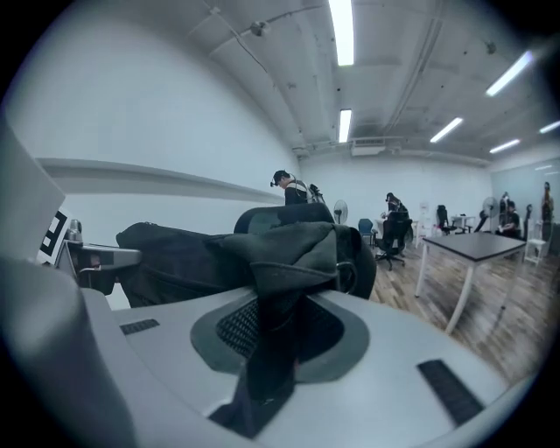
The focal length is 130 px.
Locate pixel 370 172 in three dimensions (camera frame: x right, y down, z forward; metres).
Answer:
(2.653, -1.461, 3.355)

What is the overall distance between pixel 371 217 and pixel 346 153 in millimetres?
2100

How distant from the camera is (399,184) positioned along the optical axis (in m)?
3.020

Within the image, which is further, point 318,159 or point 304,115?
point 318,159

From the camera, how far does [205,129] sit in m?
0.991

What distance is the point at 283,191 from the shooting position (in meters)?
2.825

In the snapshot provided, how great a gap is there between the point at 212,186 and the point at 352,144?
12.402 feet

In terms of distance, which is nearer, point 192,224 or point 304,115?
point 192,224

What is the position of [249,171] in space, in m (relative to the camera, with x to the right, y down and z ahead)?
(-0.422, -0.680, 1.673)

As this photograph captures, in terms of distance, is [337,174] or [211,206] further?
[337,174]

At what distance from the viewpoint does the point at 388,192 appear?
10.420ft

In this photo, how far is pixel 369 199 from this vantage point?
342.8 cm

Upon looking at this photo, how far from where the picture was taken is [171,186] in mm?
868

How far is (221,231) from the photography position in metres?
1.375

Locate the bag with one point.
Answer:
[289,262]

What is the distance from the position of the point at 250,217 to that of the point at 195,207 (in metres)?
0.923

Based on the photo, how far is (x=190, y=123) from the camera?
840 millimetres

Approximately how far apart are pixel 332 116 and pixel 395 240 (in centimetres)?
281.3
